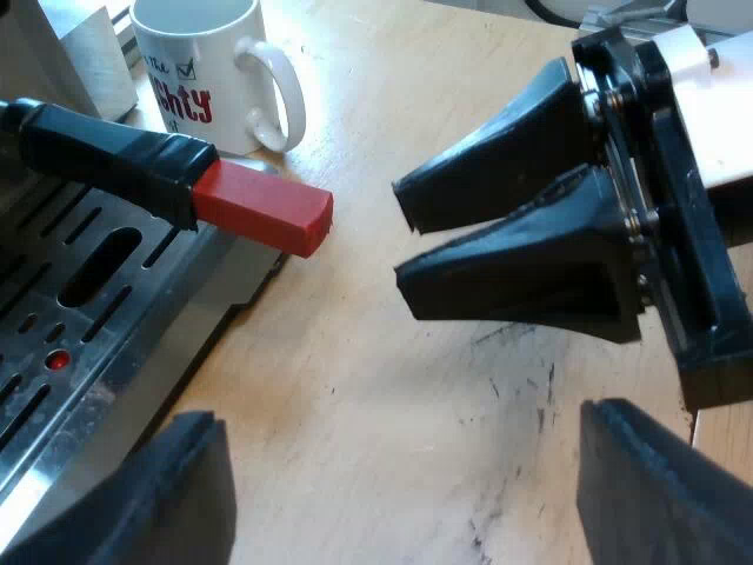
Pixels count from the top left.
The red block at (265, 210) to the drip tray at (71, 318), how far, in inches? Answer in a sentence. The vector from the red block at (265, 210) to the drip tray at (71, 318) has a length of 5.8 in.
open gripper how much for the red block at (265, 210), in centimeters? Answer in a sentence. From the image, the width of the red block at (265, 210) is estimated at 2.4 cm.
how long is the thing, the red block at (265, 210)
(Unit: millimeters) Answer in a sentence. The span of the red block at (265, 210) along its longest direction is 49 mm.
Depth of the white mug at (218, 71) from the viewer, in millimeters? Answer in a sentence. In this image, the depth of the white mug at (218, 71) is roughly 446 mm.
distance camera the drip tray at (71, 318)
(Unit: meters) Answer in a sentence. The drip tray at (71, 318) is at a depth of 0.337 m.
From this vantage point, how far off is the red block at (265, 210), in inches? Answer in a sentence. In this image, the depth of the red block at (265, 210) is roughly 9.6 in.
